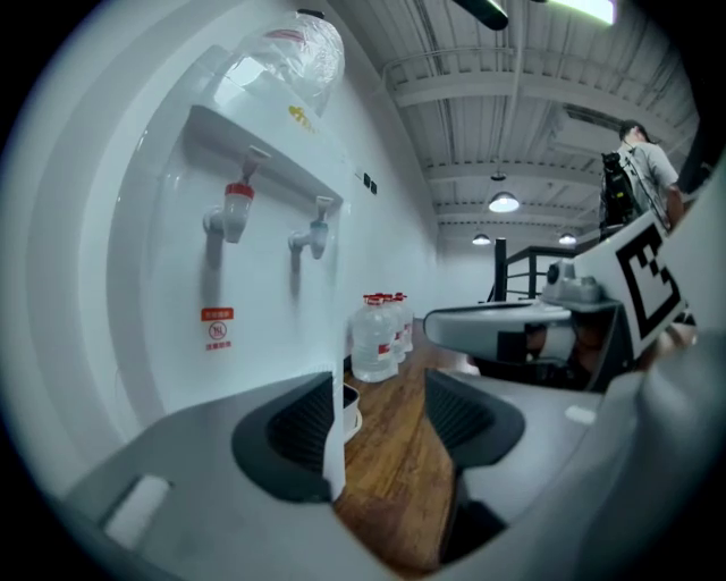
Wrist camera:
1. What margin of depth does the surface at (334, 199) have over the surface at (505, 313) (cm)?
Close to 16.9 centimeters.
2. The dispenser at (227, 262): more than 10 centimeters from the lens or not?
yes
